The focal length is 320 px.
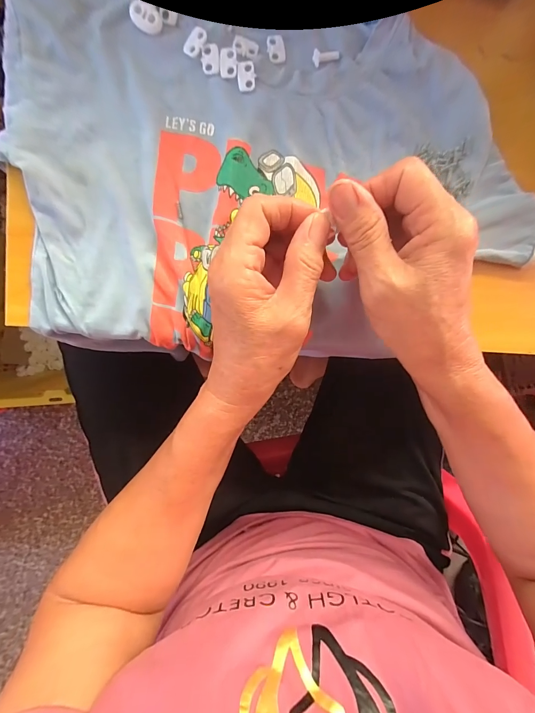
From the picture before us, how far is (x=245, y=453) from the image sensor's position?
0.461m

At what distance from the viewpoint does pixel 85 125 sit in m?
0.230

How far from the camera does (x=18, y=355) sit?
0.707m

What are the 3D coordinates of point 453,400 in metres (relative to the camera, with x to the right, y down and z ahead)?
(0.114, 0.027, 0.196)

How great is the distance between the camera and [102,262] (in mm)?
236

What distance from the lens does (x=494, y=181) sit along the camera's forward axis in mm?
250

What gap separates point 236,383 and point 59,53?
262mm

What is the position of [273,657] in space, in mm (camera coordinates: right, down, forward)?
(3, 179, 190)

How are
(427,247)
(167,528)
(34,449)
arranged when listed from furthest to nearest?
(34,449) → (167,528) → (427,247)

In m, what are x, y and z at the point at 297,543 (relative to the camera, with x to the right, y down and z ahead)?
(0.029, 0.183, 0.313)

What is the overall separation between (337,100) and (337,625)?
1.189 feet

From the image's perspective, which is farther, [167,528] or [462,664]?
[167,528]

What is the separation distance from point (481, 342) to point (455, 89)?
197 millimetres

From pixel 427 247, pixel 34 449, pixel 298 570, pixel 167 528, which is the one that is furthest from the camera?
pixel 34 449

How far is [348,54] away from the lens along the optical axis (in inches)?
9.39

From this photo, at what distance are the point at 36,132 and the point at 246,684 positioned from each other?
0.370m

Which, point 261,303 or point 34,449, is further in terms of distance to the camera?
point 34,449

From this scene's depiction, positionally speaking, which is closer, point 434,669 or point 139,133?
point 434,669

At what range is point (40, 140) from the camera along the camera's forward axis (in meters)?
0.224

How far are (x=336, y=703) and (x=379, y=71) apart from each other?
0.403m

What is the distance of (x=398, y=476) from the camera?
0.353 m

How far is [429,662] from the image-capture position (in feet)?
0.573

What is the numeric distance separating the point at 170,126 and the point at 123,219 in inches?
3.00
